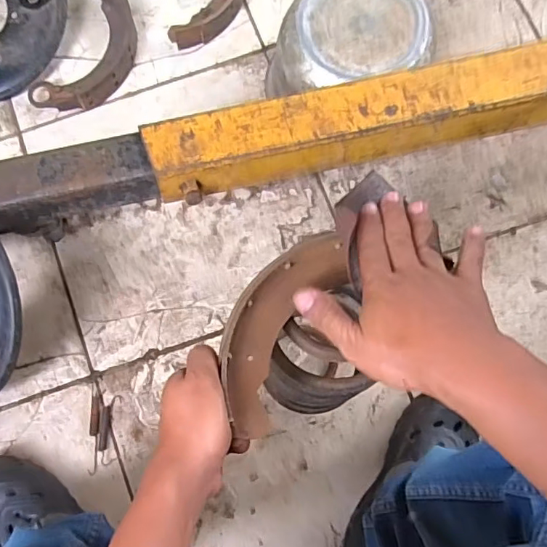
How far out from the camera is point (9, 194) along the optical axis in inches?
23.30

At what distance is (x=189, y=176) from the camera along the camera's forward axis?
624 mm

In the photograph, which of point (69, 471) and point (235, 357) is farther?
point (69, 471)

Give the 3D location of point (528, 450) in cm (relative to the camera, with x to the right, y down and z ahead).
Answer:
(14.0, 9.9, 29.2)

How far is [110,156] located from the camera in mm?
617

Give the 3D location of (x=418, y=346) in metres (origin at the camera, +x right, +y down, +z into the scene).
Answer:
(0.089, 0.047, 0.332)

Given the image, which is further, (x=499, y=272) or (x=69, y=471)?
(x=499, y=272)

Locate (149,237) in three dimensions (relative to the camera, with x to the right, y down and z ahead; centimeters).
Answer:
(-18.4, -5.1, 76.0)

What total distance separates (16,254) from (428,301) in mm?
619

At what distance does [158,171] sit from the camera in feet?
2.02

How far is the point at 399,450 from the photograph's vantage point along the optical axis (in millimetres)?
653

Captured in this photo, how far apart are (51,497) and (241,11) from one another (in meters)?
0.78

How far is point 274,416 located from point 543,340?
37.8 cm

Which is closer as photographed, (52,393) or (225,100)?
(52,393)

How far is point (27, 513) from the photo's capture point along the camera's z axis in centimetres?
57.4

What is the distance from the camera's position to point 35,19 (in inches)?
32.00

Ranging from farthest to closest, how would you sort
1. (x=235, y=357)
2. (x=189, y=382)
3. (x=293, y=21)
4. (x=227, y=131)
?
(x=293, y=21), (x=227, y=131), (x=235, y=357), (x=189, y=382)

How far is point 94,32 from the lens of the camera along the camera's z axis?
2.827 ft

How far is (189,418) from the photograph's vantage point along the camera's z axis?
33.1cm

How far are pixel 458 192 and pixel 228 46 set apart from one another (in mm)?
417

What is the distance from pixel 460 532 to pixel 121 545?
0.33 metres

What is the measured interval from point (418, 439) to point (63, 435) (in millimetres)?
467

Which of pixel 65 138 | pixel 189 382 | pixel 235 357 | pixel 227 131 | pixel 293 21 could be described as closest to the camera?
pixel 189 382
